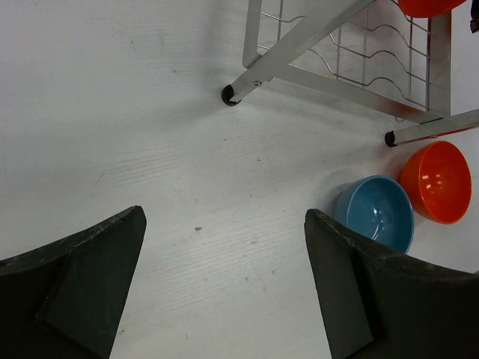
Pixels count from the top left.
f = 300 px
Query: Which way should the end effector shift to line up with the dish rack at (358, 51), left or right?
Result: right
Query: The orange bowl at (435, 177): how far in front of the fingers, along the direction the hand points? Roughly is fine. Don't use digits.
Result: twenty centimetres
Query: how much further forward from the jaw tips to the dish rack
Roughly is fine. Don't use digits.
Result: thirty-three centimetres
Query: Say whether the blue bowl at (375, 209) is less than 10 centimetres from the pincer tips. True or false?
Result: false
